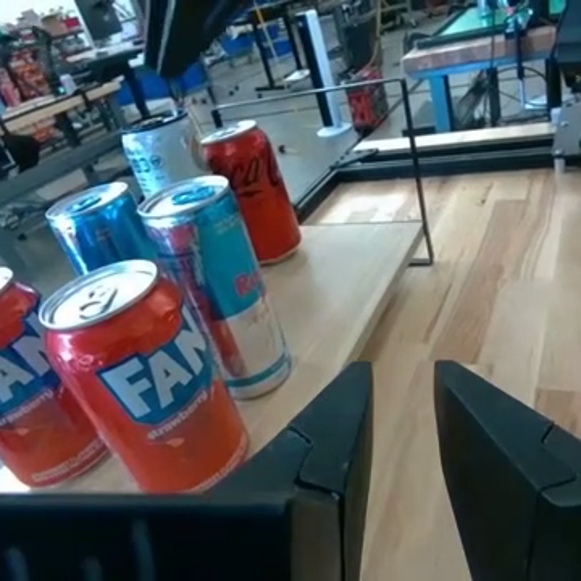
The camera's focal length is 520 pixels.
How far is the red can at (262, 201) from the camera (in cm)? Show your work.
Real span ≈ 12.7 cm
Opposite edges: (226, 127), (290, 256)
Span in the image = √((290 - 226)² + (256 - 127)²) = 144 px
Depth = focal length · real span / span in the image = 520 · 12.7 / 144 = 45.9 cm
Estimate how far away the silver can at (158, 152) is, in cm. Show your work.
Real span ≈ 4.9 cm
Opposite edges: (131, 164), (193, 138)
Span in the image = √((193 - 131)² + (164 - 138)²) = 67 px
Depth = focal length · real span / span in the image = 520 · 4.9 / 67 = 38.0 cm
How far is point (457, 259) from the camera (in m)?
0.52
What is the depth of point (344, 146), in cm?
391.8
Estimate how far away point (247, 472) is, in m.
0.06
